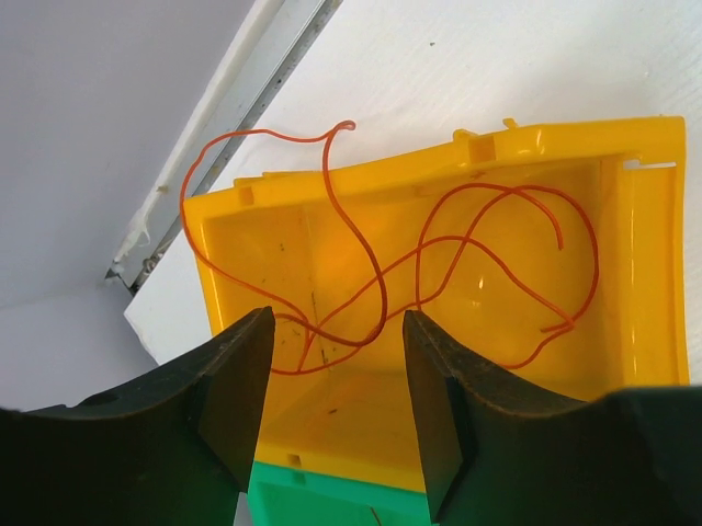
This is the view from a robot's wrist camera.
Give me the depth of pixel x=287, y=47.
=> 23.7 cm.
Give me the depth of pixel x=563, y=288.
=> 18.8 cm.
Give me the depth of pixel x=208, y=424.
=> 8.3 cm.
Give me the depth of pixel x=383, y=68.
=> 20.6 cm.
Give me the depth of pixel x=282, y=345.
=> 21.0 cm.
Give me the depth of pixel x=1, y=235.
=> 25.7 cm.
